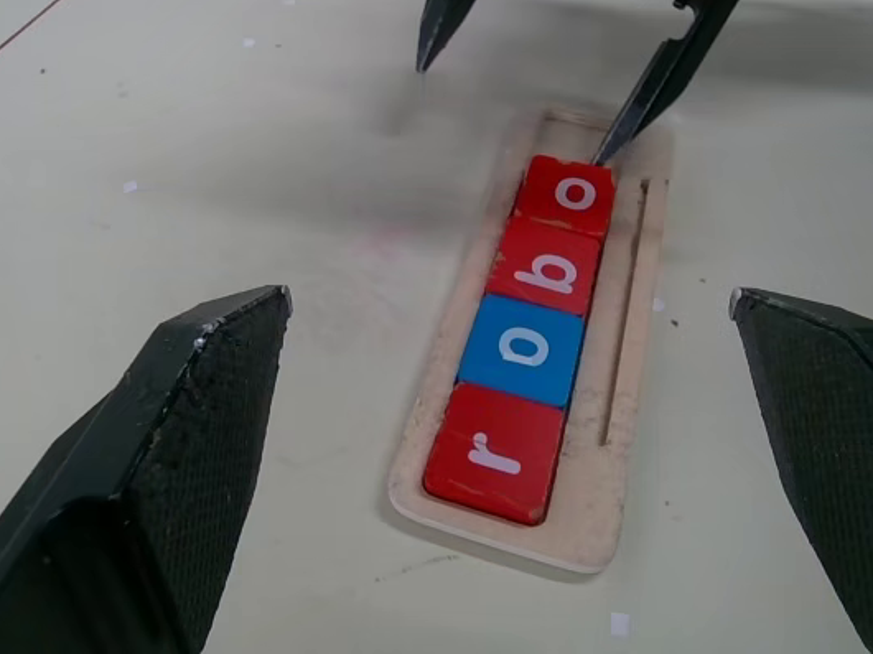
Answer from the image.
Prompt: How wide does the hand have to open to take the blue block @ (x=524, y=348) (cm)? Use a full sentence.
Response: The blue block @ (x=524, y=348) is roughly 2.9 cm across.

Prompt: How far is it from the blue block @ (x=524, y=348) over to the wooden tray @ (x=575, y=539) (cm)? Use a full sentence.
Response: The 3D distance between the blue block @ (x=524, y=348) and the wooden tray @ (x=575, y=539) comes to 4.9 cm.

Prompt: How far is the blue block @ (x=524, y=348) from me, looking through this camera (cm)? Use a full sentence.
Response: The distance between the lens and the blue block @ (x=524, y=348) is 17.3 cm.

